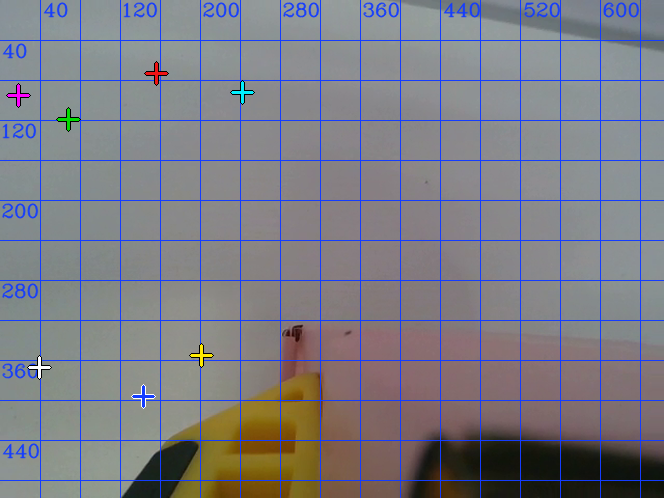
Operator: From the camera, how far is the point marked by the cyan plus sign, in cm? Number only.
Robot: 27.4
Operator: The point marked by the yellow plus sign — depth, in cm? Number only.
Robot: 21.6
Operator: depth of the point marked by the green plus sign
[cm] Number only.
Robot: 23.9
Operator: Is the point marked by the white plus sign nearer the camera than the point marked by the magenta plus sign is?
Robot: Yes.
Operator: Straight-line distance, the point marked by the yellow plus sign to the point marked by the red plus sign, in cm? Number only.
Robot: 18.3
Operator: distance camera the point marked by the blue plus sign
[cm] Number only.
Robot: 20.3
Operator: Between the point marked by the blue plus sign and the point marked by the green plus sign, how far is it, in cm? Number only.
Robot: 16.7
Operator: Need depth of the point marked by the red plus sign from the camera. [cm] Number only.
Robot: 26.3
